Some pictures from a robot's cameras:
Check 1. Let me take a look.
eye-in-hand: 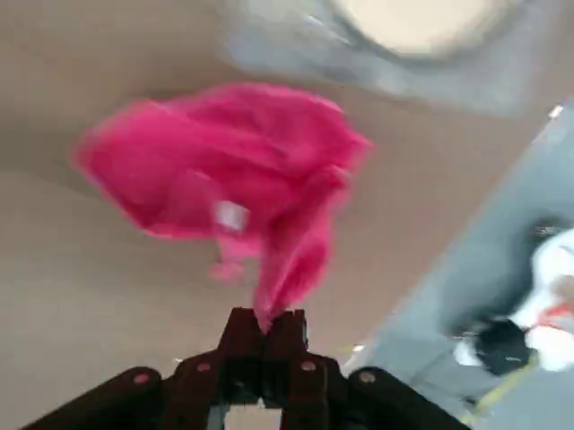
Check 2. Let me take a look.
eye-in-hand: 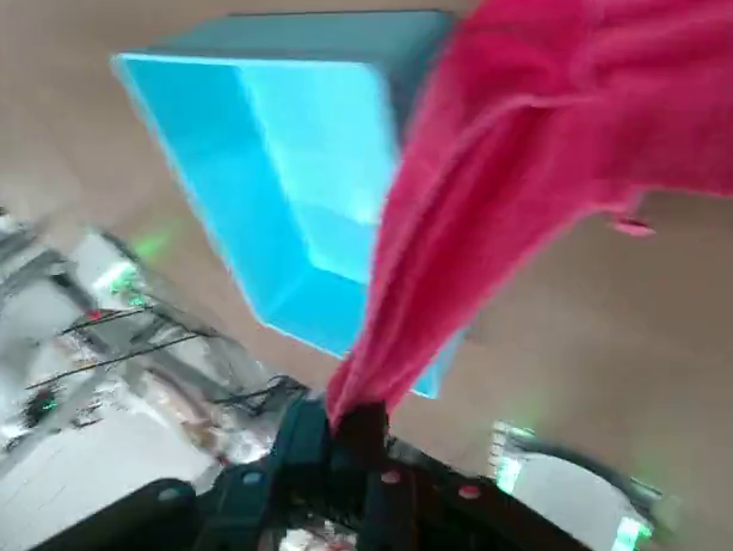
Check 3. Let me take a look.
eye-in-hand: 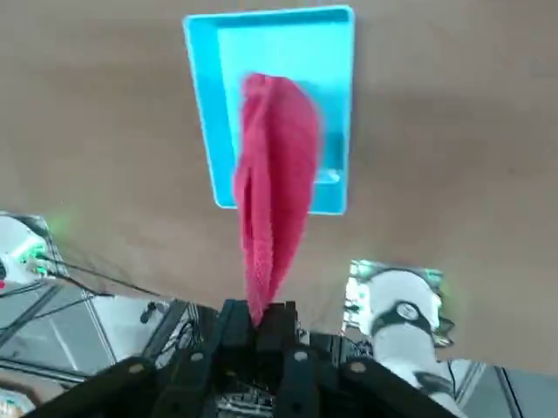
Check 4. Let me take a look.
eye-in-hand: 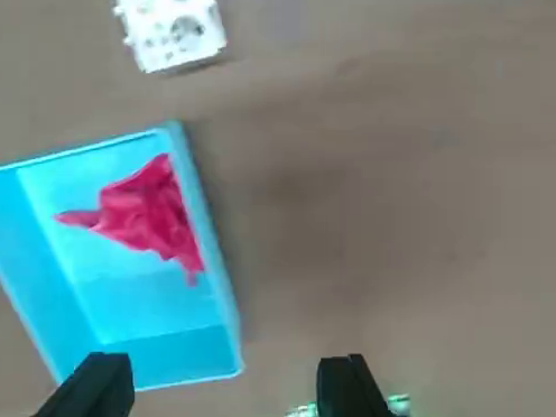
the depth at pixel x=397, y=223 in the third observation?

0.700 meters

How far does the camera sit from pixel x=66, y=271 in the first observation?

0.319 meters

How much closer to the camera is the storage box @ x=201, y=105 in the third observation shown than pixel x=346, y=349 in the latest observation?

0.095 meters

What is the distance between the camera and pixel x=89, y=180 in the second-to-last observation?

0.821 meters

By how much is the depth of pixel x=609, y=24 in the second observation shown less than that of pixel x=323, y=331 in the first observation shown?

0.194 meters

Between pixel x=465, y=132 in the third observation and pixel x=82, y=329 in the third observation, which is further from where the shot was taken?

pixel x=82, y=329 in the third observation

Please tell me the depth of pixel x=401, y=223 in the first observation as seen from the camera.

0.353 meters

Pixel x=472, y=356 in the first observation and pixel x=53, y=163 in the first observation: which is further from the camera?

pixel x=472, y=356 in the first observation

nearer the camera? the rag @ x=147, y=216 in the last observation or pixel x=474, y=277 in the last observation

the rag @ x=147, y=216 in the last observation

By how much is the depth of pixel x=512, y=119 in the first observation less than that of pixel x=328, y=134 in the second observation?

0.117 meters

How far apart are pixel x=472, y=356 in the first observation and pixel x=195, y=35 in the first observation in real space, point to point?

1.990 meters

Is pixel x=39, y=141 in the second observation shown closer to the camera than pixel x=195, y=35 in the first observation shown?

nope

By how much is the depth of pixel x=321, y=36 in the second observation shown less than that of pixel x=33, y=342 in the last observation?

0.350 meters

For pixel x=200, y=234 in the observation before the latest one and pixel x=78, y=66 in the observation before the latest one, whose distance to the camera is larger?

pixel x=200, y=234 in the observation before the latest one

